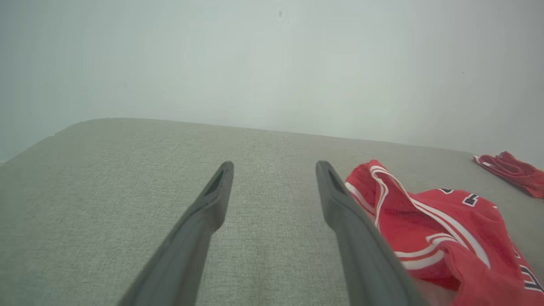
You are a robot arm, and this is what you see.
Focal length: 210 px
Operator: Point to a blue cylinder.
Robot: no blue cylinder in view
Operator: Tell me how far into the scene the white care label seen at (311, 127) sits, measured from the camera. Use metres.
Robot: can't see any white care label
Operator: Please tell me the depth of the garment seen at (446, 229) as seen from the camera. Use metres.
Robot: 0.199
